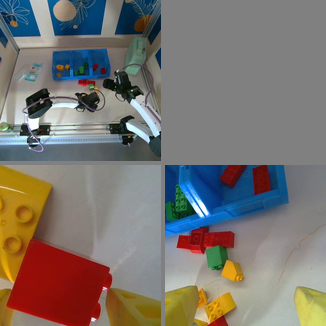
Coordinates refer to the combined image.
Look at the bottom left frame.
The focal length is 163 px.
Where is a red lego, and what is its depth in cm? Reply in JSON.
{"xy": [59, 286], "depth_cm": 7.0}
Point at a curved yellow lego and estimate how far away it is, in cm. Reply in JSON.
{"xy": [3, 220], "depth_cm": 7.9}
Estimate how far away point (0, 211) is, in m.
0.079
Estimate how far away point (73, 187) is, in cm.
10.1
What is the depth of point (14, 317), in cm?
10.0
